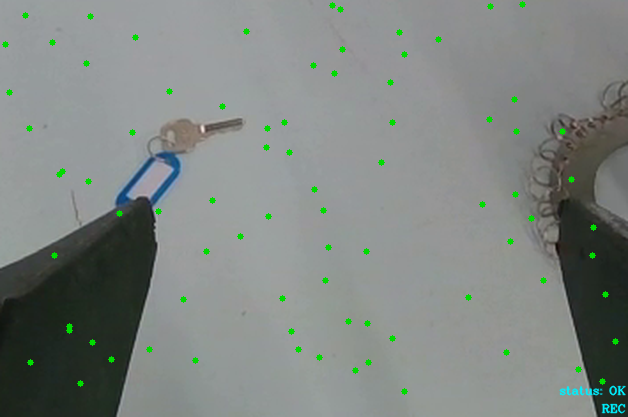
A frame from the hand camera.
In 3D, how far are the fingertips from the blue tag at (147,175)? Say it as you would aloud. Thirty-one centimetres
